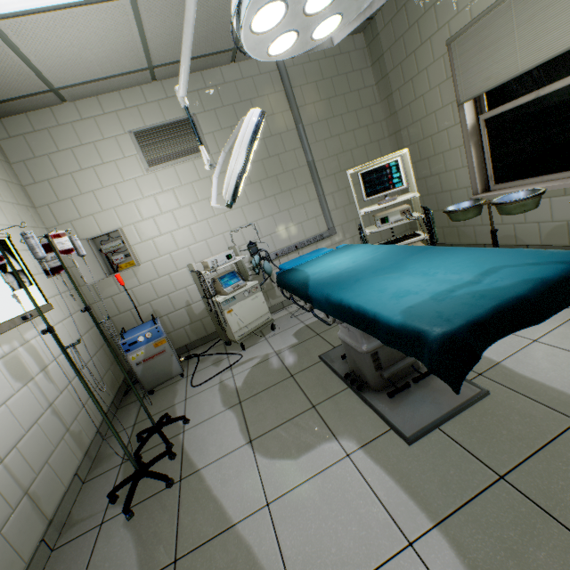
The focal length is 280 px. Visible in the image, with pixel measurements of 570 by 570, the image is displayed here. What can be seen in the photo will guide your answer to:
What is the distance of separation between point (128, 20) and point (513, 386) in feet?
13.0

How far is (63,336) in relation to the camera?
2.76m

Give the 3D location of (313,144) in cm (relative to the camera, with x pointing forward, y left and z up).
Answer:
(412, -41, 203)

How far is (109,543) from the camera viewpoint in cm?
162

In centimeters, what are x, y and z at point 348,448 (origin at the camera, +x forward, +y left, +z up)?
(166, -37, -95)

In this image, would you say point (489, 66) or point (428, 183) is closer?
point (489, 66)

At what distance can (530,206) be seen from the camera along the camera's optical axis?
2.40 m

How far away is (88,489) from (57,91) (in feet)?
12.4

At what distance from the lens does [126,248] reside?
11.8ft

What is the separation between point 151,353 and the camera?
3.03 m

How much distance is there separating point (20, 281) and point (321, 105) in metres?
4.09

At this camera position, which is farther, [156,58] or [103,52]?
[156,58]

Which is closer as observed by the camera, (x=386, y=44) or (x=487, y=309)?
(x=487, y=309)

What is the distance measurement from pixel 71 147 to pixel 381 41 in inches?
165

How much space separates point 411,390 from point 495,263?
103cm

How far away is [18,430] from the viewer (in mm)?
1844

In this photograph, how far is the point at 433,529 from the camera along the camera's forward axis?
1165 mm

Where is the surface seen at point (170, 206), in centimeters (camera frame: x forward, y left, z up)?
(370, 148, 102)

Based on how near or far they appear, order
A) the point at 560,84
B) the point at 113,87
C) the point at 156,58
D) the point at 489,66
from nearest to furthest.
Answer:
the point at 560,84 < the point at 489,66 < the point at 156,58 < the point at 113,87

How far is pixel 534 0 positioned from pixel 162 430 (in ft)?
15.6

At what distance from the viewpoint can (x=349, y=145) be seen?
14.1ft

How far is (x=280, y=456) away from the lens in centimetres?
177

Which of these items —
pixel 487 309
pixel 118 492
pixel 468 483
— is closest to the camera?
pixel 487 309
